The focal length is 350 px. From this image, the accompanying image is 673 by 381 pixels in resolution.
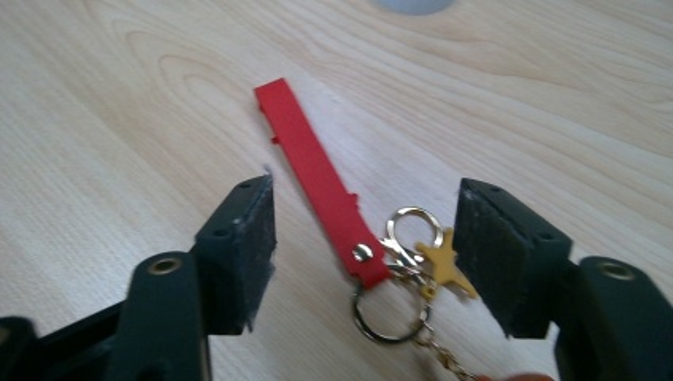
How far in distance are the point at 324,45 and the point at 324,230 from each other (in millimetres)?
108

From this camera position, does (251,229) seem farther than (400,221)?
No

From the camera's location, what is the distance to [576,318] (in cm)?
6.4

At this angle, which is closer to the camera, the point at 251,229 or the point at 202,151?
the point at 251,229

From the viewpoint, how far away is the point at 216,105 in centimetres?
17.6

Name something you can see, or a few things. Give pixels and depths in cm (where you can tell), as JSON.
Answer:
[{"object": "gold chain", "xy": [445, 357]}, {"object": "red strap keychain", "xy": [318, 180], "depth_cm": 15.2}]

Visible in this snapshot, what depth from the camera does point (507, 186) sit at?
159 millimetres

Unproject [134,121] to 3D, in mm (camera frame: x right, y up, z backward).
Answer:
(-101, 34, -172)

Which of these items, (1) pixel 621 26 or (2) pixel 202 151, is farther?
(1) pixel 621 26

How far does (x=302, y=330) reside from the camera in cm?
13.2

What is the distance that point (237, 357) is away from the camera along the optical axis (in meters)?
0.128

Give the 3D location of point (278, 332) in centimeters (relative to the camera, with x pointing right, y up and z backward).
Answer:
(-2.2, -5.4, -13.2)

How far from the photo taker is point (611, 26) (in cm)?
20.1

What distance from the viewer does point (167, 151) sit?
16.4cm

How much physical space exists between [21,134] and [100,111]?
0.037 meters

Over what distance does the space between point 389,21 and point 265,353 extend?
184mm

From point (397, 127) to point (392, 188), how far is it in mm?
33

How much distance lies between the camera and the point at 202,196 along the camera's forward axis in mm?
155
